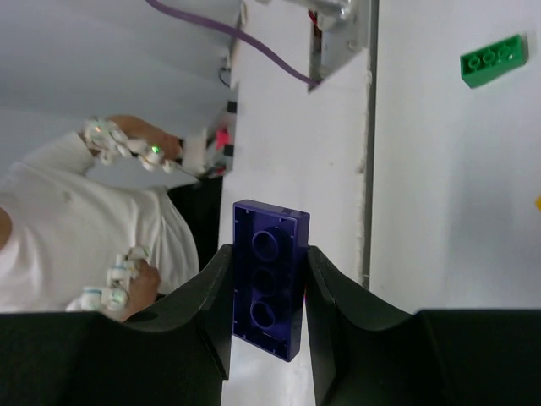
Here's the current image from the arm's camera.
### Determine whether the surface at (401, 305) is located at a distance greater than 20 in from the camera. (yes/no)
No

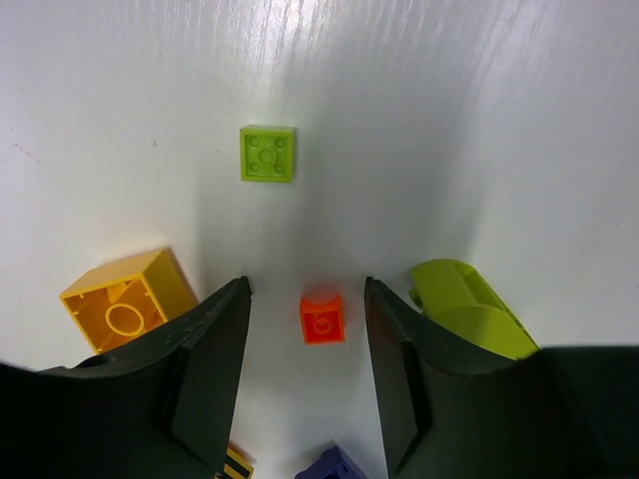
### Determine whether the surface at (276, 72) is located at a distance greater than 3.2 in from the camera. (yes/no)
Yes

